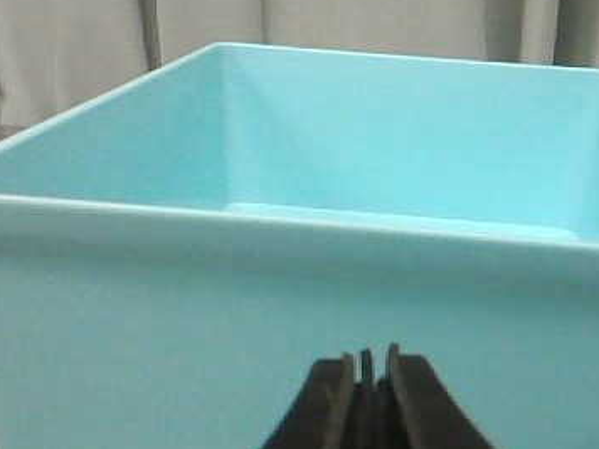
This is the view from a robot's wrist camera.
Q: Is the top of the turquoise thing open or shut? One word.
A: Open
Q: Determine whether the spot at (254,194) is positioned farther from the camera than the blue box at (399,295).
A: Yes
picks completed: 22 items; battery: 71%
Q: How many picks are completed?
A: 22 items
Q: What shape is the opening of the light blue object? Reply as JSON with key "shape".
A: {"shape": "rectangular"}
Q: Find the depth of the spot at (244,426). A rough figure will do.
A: About 225 mm
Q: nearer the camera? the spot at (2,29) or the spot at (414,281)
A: The spot at (414,281)
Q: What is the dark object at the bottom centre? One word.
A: Gripper
